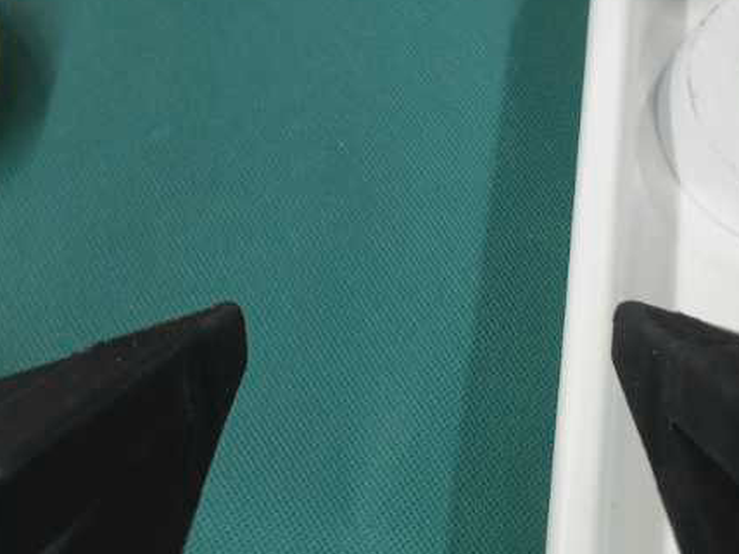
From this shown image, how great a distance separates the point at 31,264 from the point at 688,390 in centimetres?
18.7

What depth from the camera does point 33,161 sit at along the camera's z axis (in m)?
0.278

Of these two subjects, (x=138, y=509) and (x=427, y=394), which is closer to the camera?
(x=138, y=509)

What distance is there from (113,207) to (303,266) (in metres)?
0.048

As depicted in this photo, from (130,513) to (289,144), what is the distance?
17.4 centimetres

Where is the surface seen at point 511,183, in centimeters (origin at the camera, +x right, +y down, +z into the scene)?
(3.8, -2.5, 29.7)

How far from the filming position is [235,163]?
28.7cm

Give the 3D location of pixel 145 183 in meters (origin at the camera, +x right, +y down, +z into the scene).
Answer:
(-0.055, -0.023, 0.281)

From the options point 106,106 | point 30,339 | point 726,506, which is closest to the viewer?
point 726,506

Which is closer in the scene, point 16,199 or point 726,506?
point 726,506

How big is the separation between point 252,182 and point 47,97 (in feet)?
0.180

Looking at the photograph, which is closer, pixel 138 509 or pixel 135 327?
pixel 138 509

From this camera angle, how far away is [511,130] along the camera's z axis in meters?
0.303

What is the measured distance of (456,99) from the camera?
11.97 inches

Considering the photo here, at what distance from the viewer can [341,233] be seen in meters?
0.284

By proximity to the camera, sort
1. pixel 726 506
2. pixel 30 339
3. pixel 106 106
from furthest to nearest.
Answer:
pixel 106 106
pixel 30 339
pixel 726 506

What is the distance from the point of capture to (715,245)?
0.984 feet

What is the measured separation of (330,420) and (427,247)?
0.052 metres

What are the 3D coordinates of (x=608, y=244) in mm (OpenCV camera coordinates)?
(53, -7, 245)

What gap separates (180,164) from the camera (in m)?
0.284

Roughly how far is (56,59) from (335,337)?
10.1cm

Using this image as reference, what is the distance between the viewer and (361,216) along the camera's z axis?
0.942ft

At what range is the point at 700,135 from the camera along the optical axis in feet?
0.955
